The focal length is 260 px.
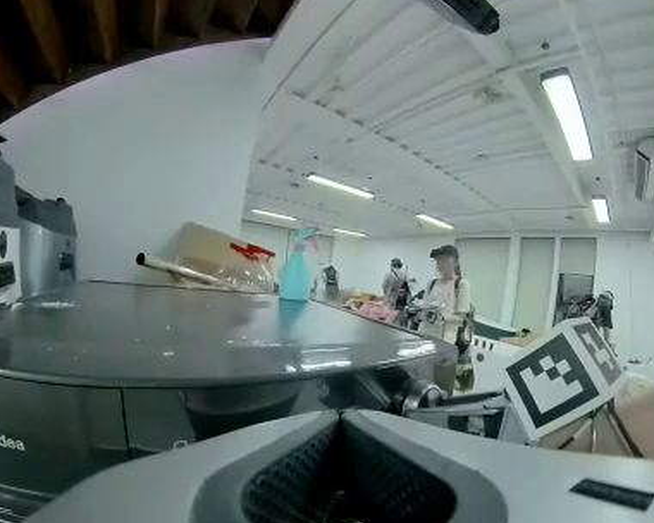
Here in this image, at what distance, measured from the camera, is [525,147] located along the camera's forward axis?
92.71 inches

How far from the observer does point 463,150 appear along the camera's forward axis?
111.53 inches

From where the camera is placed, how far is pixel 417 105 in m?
2.222

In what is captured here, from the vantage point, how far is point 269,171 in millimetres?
4306

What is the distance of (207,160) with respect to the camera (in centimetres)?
153.4

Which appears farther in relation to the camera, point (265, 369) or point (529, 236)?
point (529, 236)

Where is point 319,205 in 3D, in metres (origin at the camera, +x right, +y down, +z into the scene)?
(-0.176, -1.243, 5.724)

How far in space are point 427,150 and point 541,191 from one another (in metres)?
1.963

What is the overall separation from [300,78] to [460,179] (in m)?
2.772

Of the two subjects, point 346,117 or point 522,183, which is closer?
point 346,117

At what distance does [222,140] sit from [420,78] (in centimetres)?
162.3

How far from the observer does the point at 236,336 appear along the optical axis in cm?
26.8

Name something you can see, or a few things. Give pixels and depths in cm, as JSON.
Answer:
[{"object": "washing machine", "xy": [140, 343], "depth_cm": 19.7}]

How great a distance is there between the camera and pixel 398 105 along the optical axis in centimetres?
228.7

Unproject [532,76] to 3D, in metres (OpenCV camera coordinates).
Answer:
(1.454, -1.380, 1.368)

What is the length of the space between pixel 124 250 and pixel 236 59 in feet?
4.655

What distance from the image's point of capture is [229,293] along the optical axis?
63.0cm

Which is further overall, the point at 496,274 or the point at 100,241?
the point at 496,274
